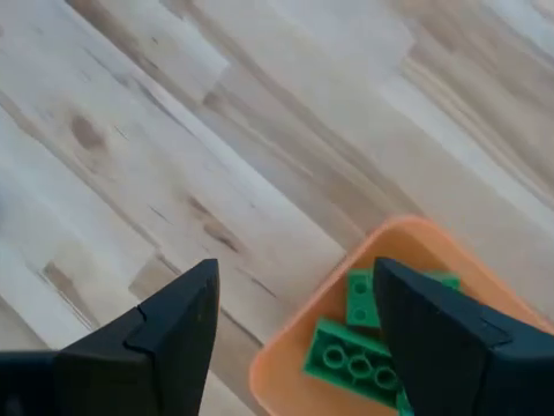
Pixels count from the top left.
Along the approach direction, how far is the orange bin at 289,368 past the fingertips? (in inches) Use a full sentence. Along where the gripper points, the separation between its tips and the orange bin at 289,368 is 4.3 in.
Up or down, going by the wrist camera, to point the end effector at the orange bin at 289,368? Use a full sentence. To aim directly at the orange bin at 289,368, the end effector must shift, in its own camera frame, down.
